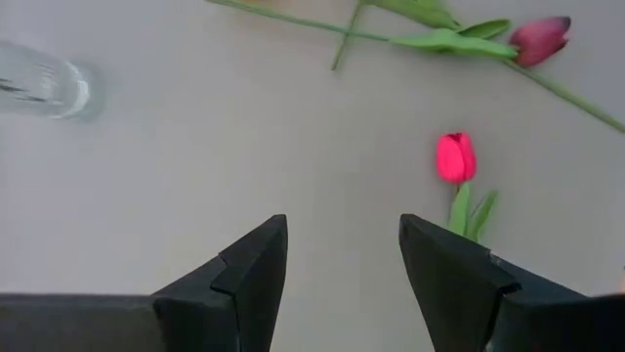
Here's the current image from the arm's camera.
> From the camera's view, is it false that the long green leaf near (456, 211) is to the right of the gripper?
no
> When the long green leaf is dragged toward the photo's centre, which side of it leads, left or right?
left
